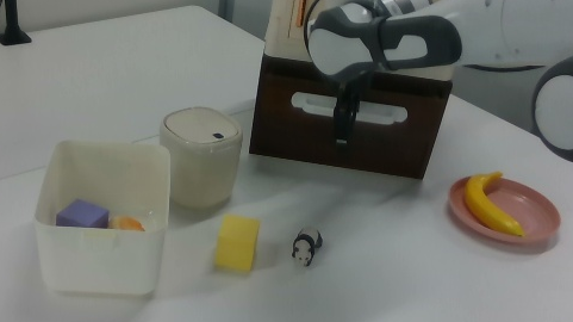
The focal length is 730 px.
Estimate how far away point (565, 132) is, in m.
0.645
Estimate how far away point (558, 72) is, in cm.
65.9
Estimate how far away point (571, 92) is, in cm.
63.6
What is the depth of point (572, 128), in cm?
63.8
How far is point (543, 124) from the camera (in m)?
0.668
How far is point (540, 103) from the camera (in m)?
0.672
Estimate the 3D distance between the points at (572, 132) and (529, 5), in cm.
16.1
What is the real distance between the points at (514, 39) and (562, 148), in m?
0.153
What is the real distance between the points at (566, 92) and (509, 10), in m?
0.149
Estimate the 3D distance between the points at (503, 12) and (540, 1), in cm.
4.5
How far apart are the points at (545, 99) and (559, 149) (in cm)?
4.8
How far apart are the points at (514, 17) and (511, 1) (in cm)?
1.7
